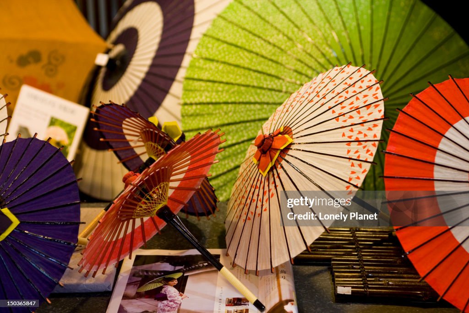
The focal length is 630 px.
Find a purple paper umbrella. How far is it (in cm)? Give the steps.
Position in the image: (145, 148)
Edges: (97, 107), (215, 210)
Size in pixels = √((215 − 97)² + (210 − 107)²) = 157 px
Real size ≈ 27.5 cm
Depth = focal length × real size ÷ size in pixels = 630 × 27.5 ÷ 157 = 110.4 cm
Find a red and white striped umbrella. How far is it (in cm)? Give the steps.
Position in the image: (303, 162)
Edges: (234, 261), (367, 70)
Size in pixels = √((367 − 234)² + (261 − 70)²) = 233 px
Real size ≈ 34.7 cm
Depth = focal length × real size ÷ size in pixels = 630 × 34.7 ÷ 233 = 93.8 cm
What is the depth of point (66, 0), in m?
1.474
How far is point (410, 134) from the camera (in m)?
0.893
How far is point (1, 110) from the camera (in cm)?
98.1
